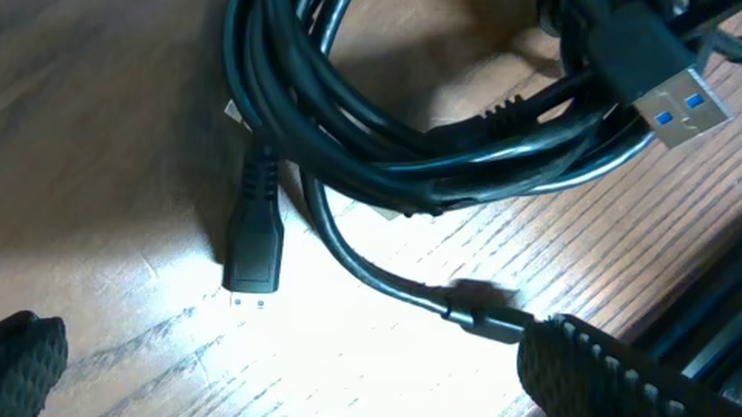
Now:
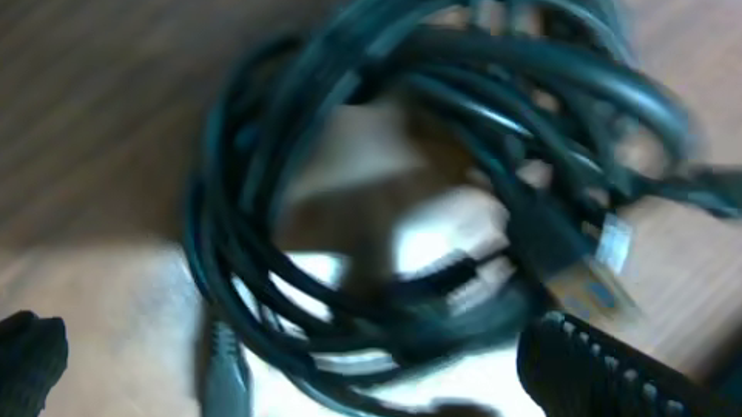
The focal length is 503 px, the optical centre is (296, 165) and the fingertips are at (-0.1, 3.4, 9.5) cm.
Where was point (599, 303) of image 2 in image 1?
[692, 117]
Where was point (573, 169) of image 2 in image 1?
out of view
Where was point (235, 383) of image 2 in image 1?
[266, 234]
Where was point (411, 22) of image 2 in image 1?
out of view
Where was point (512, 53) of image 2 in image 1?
out of view
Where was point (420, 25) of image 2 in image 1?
out of view
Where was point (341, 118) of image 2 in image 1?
out of view
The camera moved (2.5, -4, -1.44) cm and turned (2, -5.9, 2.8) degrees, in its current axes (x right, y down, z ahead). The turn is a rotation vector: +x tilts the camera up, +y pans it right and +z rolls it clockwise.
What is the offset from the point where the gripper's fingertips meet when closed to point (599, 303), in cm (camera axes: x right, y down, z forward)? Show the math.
Match in image 1: (692, 117)
Lens distortion: small
Without the rotation = (692, 117) rotated by (-2, 5.9, -2.8) degrees = (779, 109)
Parallax in y = 109 - 303 = -194 px
Pixels from centre = 109 - 165 = -56 px
Depth = (focal length × move down - pixels from centre × move ahead) / parallax = (503 × (-4) - (-56) × (-1.44)) / (-194) = (-2012 - 80.64) / (-194) = -2092.64 / (-194) = 10.8 cm
Right of the camera = (x - centre x) × depth / focal length = (599 - 296) × 10.8 / 503 = 6.5 cm
Down from the camera = (y - centre y) × depth / focal length = (303 - 165) × 10.8 / 503 = 3.0 cm
From the fingertips = (right, down, depth) - fingertips = (6.5, 3.0, 10.8) - (-0.1, 3.4, 9.5) = (6.6, -0.4, 1.3) cm
Between the fingers? no
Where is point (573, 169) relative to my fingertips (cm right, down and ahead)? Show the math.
Match in image 1: out of view, so can't triangulate
Depth by eye ≈ 11.5 cm
Right of the camera = (x - centre x) × depth / focal length = (573 - 296) × 11.5 / 503 = 6.3 cm
Down from the camera = (y - centre y) × depth / focal length = (169 - 165) × 11.5 / 503 = 0.1 cm
From the fingertips = (right, down, depth) - fingertips = (6.3, 0.1, 11.5) - (-0.1, 3.4, 9.5) = (6.4, -3.3, 2.0) cm
Between the fingers? no
